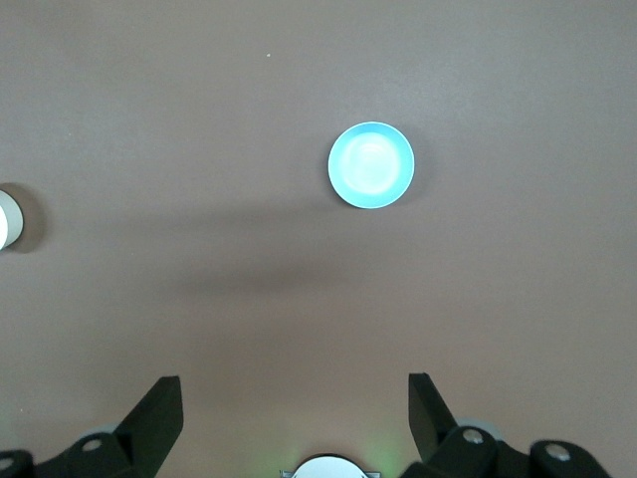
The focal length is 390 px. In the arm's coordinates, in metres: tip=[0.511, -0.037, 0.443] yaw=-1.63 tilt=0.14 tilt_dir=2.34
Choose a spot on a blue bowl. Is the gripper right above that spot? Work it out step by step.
Blue bowl: at (370, 164)
Where the gripper would land: (339, 215)
Error right in the image ≈ 0.048 m
Error up in the image ≈ 0.076 m
Image right, in the arm's axes = (cos(yaw), sin(yaw)) = (cos(-1.63), sin(-1.63)) = (-0.059, -0.998)
Image up, in the arm's axes = (-sin(yaw), cos(yaw)) = (0.998, -0.059)
Move = error right · image right + error up · image up = 0.048 · (-0.059, -0.998) + 0.076 · (0.998, -0.059) = (0.073, -0.052) m
Target = tip + move = (0.511, -0.037) + (0.073, -0.052) = (0.584, -0.089) m
Length of the move = √(0.073² + (-0.052)²) = 0.090 m
Lined up (within 0.02 m)? 0.090 ≥ 0.02, so no
